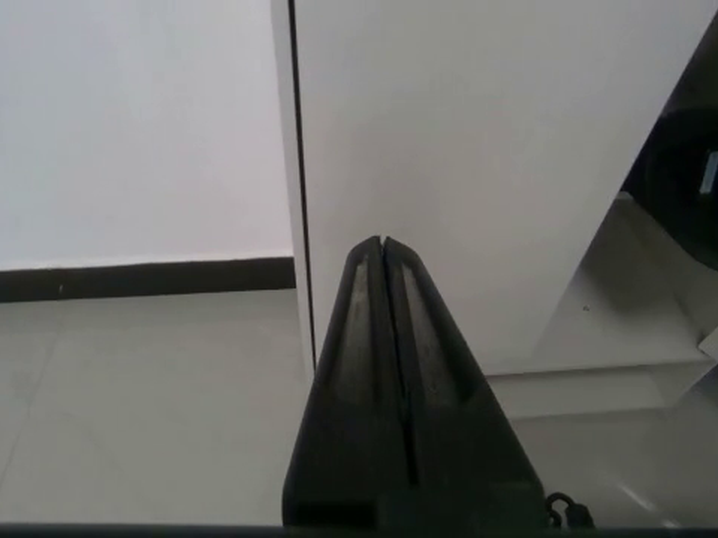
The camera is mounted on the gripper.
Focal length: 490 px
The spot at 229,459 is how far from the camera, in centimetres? approximately 56.7 centimetres
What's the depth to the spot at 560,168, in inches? approximately 12.7 inches
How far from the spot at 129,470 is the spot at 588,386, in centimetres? approximately 58.0 centimetres
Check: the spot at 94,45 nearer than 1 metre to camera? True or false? true
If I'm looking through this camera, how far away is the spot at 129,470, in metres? approximately 0.556 metres
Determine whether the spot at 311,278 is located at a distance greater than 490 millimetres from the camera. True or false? false
